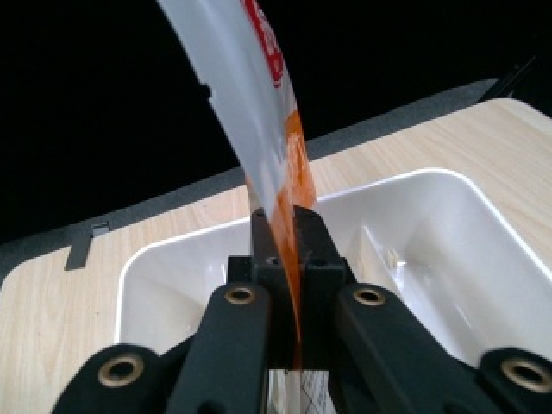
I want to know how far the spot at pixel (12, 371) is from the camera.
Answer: About 30.7 cm.
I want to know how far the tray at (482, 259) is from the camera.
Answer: About 25.2 cm.
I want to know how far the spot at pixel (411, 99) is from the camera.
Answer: About 114.1 cm.
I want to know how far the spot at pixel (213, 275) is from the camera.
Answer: About 28.7 cm.
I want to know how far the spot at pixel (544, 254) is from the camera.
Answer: About 30.9 cm.
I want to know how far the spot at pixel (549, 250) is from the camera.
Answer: About 31.0 cm.
